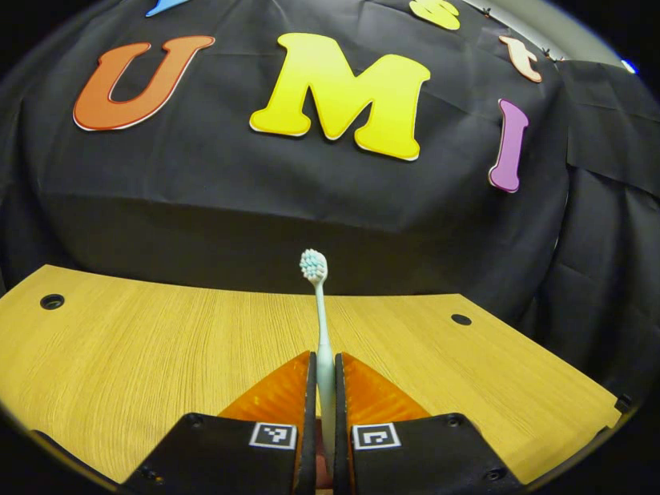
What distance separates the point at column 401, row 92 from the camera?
about 44.1 cm

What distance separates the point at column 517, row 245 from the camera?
about 67.0 cm

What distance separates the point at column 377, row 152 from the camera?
about 47.3 cm

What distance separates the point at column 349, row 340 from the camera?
about 40.3 cm

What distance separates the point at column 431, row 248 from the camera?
about 57.2 cm

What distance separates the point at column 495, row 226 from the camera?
about 61.4 cm

